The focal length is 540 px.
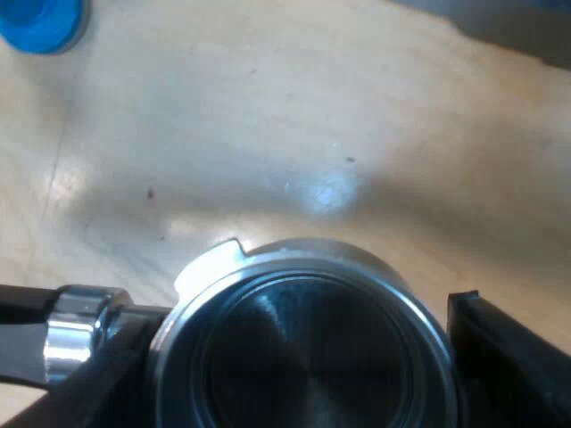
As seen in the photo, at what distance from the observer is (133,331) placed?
0.097 m

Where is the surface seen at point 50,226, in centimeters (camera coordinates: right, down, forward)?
(-12.7, 0.2, 28.8)

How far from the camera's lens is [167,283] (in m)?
0.277

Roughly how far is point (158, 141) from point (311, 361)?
7.38 inches

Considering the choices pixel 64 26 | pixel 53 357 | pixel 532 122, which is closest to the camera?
pixel 53 357

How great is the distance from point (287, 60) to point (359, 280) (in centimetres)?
17.3

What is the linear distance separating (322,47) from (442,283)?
12.0 cm

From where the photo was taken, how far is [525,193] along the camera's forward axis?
236 millimetres

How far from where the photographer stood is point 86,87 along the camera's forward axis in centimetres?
27.5

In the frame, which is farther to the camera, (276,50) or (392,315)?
(276,50)

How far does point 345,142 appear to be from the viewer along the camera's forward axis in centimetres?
25.0

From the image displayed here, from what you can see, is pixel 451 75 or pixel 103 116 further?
pixel 103 116

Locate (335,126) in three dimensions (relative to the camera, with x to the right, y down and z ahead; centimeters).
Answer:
(1.9, -4.5, 25.0)

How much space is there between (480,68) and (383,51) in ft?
0.138

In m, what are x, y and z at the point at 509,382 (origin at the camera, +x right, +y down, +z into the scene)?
(0.034, 0.025, 0.085)

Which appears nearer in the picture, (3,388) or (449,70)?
(449,70)

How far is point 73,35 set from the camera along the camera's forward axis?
0.869 ft

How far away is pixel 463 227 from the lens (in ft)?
0.798

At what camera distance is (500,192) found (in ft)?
0.781

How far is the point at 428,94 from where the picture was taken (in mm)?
240

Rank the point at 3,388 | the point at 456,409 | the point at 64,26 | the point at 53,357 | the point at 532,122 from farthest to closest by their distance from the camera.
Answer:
the point at 3,388, the point at 64,26, the point at 532,122, the point at 53,357, the point at 456,409

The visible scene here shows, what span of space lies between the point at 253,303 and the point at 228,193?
0.161 metres

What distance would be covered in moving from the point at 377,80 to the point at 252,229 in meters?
0.090
